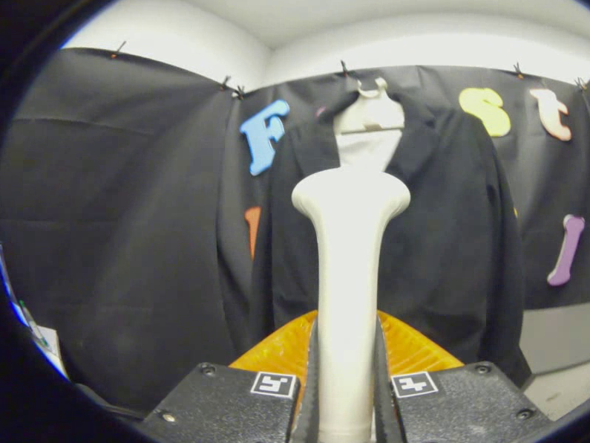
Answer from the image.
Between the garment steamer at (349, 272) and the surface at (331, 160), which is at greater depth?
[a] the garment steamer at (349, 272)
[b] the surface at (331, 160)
[b] the surface at (331, 160)
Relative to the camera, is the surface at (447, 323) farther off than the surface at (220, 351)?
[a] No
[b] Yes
[a] No
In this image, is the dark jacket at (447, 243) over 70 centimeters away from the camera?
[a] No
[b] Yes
[a] No
